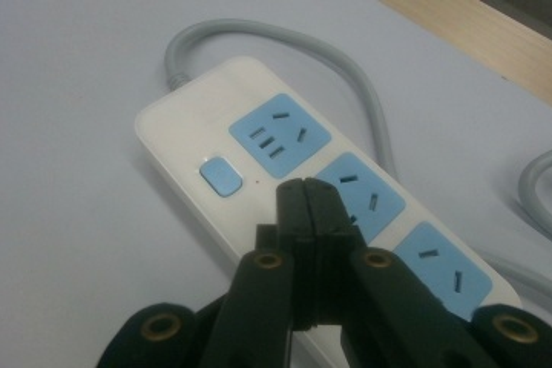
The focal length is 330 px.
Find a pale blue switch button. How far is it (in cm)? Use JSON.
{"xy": [218, 172], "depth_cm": 13.8}
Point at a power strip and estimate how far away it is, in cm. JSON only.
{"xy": [235, 135], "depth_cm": 14.6}
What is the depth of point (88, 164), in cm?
16.9
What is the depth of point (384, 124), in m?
0.185
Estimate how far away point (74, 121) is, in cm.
18.0
